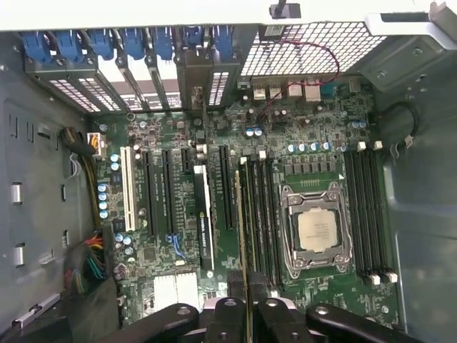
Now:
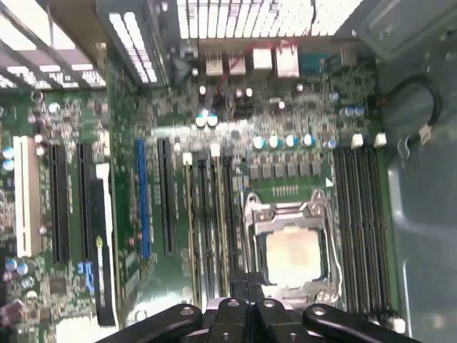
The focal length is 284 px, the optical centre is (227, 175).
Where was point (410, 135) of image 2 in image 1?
[399, 142]
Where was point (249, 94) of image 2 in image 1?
[284, 113]
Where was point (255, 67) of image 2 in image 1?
[290, 95]
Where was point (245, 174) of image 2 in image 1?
[281, 171]
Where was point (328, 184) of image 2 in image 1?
[340, 177]
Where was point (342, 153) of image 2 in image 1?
[350, 155]
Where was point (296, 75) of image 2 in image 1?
[319, 100]
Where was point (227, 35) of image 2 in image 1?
[272, 73]
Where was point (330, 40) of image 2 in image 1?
[342, 75]
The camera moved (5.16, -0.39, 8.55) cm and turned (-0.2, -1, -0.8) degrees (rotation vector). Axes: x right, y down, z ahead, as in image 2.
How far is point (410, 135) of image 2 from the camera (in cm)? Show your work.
Same point in image 1: (399, 142)
Lens distortion: small
Corrected for the turn = (399, 142) rotated by (0.2, 1, 0.8) degrees = (406, 143)
Shift in y = 143 - 135 = 8 px, too small to triangulate
Estimated depth ~ 21.6 cm
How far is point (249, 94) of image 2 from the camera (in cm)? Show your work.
Same point in image 1: (284, 113)
Lens distortion: small
Corrected for the turn = (284, 113) rotated by (0.2, 1, 0.8) degrees = (290, 113)
Shift in x = 290 - 249 = 41 px
Pixels from centre = 290 - 227 = 63 px
Depth = (focal length * move right - pixels from centre * move ahead) / shift = (284 * 5.16 - 63 * 8.55) / 41 = (1465.44 - 538.65) / 41 = 926.79 / 41 = 22.6 cm
